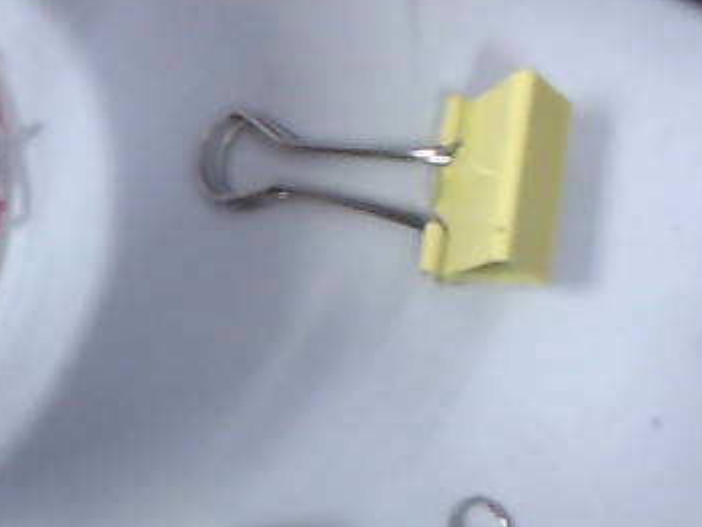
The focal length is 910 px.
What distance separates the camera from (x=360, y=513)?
0.384 ft

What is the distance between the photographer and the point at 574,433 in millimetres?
121

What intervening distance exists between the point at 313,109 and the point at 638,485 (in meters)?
0.067

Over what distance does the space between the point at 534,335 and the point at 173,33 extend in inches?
2.63

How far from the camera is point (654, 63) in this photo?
0.134 m

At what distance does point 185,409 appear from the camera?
120 mm

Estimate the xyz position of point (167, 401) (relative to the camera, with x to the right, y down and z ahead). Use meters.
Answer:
(-0.024, 0.018, 0.120)

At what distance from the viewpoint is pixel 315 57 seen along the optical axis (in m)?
0.132

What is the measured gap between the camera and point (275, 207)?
12.7 cm

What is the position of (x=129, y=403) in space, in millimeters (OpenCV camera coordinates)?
(-30, 19, 119)

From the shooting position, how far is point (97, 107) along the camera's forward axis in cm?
12.9

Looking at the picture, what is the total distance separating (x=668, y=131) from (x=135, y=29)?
0.077 meters

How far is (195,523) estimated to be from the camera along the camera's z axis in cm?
11.6

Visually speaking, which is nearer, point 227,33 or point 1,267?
point 1,267

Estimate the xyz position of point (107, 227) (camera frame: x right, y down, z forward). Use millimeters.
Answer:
(-34, -5, 125)

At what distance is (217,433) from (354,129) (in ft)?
0.153

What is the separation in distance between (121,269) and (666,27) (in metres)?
0.084

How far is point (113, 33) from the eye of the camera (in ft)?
0.434
